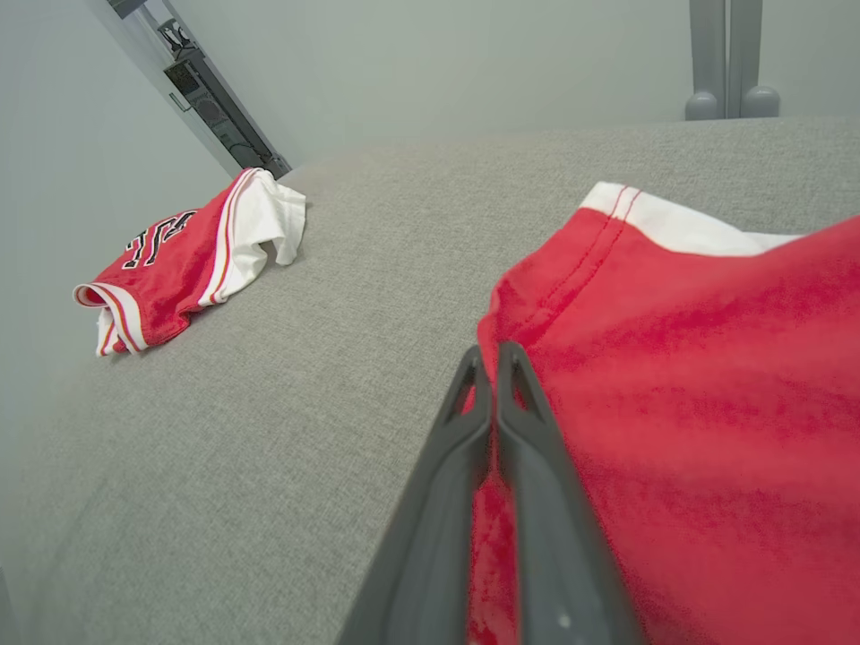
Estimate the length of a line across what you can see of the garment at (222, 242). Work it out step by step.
Real span: about 21.5 cm
Edges: (98, 322), (299, 194)
Span in the image = sqrt((299 - 98)^2 + (322 - 194)^2) = 238 px
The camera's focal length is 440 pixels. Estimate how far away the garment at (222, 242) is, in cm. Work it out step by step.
Distance from the camera = focal length * real span / span in the image = 440 * 21.5 / 238 = 39.7 cm
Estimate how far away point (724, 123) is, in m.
0.29
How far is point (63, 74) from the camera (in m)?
0.65
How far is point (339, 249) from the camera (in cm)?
33.1
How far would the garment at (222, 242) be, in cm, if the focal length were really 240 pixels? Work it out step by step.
Distance from the camera = focal length * real span / span in the image = 240 * 21.5 / 238 = 21.7 cm
